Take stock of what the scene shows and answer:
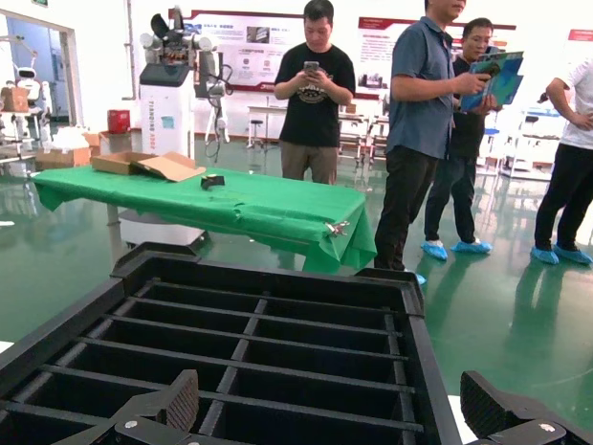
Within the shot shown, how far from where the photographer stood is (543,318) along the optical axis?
2.071 metres

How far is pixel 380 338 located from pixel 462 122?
95.09 inches

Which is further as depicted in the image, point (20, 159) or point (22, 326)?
point (20, 159)

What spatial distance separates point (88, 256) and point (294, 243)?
1843mm

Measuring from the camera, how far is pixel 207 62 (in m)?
2.455

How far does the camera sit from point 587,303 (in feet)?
7.413

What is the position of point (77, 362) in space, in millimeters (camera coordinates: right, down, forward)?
(-186, 119, 317)

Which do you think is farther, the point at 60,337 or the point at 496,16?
the point at 496,16

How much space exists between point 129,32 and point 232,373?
8.787 meters

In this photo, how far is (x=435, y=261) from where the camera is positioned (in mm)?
2762

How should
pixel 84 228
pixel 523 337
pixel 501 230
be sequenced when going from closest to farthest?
1. pixel 523 337
2. pixel 84 228
3. pixel 501 230

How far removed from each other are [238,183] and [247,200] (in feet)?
0.815

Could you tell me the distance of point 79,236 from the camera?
8.854 ft

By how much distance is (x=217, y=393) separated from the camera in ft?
0.938

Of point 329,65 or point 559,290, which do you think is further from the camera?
point 559,290

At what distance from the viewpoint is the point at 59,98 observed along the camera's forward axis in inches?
254.25

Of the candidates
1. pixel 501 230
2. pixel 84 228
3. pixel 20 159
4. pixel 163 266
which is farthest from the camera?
pixel 20 159

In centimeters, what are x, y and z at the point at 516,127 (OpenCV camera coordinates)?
(346.1, -148.9, 580.6)

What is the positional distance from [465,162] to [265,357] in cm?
254.8

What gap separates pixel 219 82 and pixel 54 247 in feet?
5.142

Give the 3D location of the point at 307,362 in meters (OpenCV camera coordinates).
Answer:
(0.010, 0.134, 0.357)

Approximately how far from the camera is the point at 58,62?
630.0 centimetres

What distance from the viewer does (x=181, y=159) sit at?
5.628 feet
